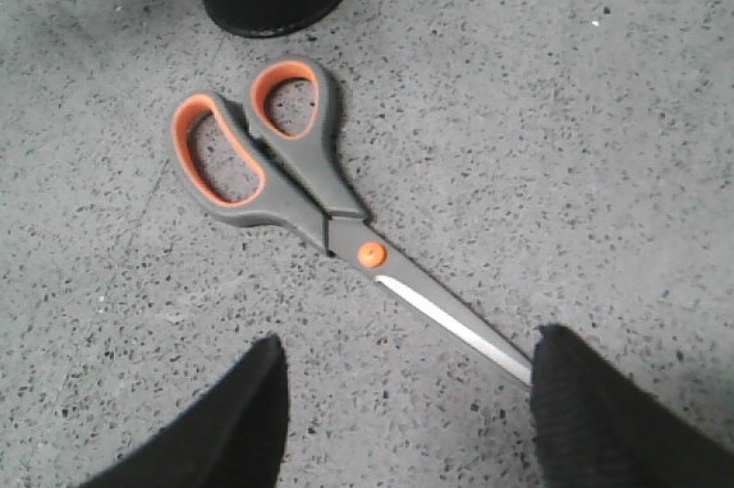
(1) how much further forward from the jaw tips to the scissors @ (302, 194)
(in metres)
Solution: around 0.138 meters
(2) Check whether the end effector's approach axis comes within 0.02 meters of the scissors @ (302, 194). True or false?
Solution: false
